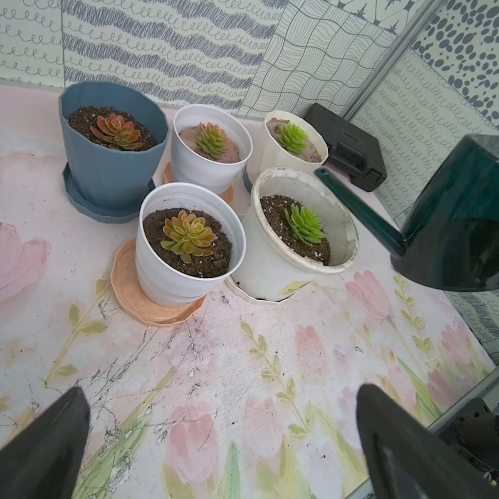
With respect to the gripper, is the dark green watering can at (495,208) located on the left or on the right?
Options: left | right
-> right
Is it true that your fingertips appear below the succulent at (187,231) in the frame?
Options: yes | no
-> yes
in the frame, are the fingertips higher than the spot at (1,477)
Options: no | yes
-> yes
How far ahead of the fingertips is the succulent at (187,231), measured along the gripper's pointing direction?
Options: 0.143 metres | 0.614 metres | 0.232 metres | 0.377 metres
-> 0.232 metres
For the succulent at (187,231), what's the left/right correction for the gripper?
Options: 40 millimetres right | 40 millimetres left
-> 40 millimetres left
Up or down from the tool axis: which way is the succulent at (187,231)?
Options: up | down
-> down
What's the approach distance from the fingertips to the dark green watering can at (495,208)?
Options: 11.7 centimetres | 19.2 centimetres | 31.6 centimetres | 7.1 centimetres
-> 19.2 centimetres
